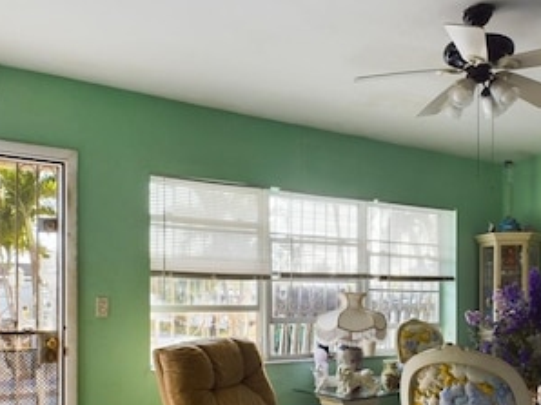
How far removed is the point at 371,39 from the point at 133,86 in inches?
61.2

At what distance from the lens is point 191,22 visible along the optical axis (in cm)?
306

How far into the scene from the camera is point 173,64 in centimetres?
359

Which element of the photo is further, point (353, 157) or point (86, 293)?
point (353, 157)

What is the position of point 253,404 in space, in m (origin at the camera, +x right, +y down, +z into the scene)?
(-0.10, 1.18, 3.52)

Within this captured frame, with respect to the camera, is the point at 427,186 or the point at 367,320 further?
the point at 427,186

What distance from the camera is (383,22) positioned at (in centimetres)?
299

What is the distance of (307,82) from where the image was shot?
3.83 meters

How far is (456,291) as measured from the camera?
5431mm

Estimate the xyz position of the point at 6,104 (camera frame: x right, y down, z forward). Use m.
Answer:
(-1.46, -0.53, 3.65)

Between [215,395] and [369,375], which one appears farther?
[369,375]

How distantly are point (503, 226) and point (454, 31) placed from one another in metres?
3.48

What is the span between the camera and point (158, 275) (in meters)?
4.03

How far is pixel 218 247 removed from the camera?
14.1 ft

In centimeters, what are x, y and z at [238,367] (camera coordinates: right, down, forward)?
(-19, 98, 360)

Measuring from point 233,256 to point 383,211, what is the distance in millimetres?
1498

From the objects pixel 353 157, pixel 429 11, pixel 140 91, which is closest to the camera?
pixel 429 11

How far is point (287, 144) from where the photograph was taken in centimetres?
468

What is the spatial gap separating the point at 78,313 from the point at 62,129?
1081mm

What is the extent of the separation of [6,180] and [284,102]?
1.89m

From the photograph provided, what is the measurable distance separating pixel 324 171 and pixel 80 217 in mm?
1886

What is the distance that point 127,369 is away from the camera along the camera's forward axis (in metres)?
3.81

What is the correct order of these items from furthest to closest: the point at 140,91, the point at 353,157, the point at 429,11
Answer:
the point at 353,157 → the point at 140,91 → the point at 429,11
